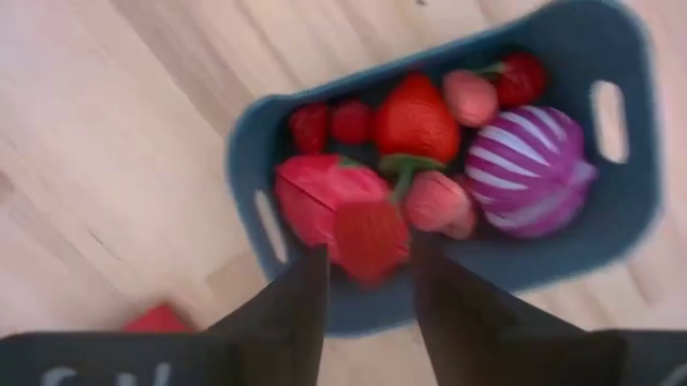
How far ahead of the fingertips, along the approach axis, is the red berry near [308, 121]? 7 cm
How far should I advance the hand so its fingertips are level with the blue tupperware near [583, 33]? 5 cm
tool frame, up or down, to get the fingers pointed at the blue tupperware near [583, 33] up
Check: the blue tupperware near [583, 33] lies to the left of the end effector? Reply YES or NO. NO
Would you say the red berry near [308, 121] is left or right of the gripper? left
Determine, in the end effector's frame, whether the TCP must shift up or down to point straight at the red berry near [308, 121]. up
